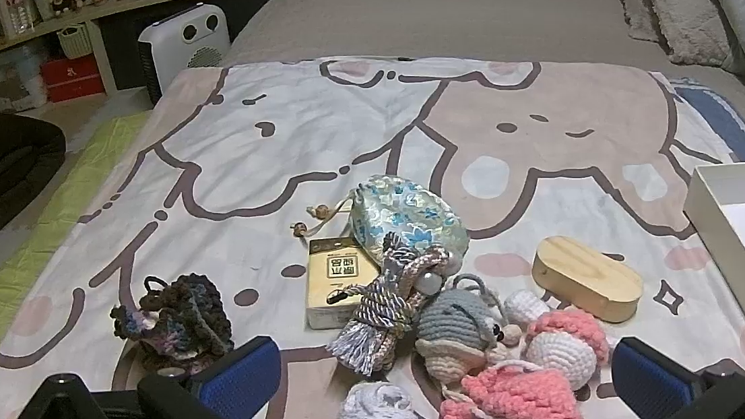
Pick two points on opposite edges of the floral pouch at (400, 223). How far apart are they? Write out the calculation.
Real size ≈ 9.3 cm
Edge pixels: (350, 215), (467, 234)
Apparent size = √((467 - 350)² + (234 - 215)²) = 119 px
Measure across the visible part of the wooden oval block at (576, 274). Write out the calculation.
Real size ≈ 8.8 cm
Edge pixels: (535, 256), (638, 303)
Apparent size = √((638 - 535)² + (303 - 256)²) = 113 px
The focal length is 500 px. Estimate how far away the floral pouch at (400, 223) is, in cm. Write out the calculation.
Depth = focal length × real size / apparent size = 500 × 9.3 / 119 = 39.1 cm
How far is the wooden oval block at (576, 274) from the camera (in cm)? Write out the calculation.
Depth = focal length × real size / apparent size = 500 × 8.8 / 113 = 38.9 cm
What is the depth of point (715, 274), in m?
0.391
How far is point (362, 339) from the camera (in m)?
0.297
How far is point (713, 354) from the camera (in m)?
0.332
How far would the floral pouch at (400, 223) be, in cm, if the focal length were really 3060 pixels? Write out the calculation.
Depth = focal length × real size / apparent size = 3060 × 9.3 / 119 = 239.1 cm
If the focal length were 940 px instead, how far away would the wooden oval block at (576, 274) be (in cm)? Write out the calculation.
Depth = focal length × real size / apparent size = 940 × 8.8 / 113 = 73.2 cm
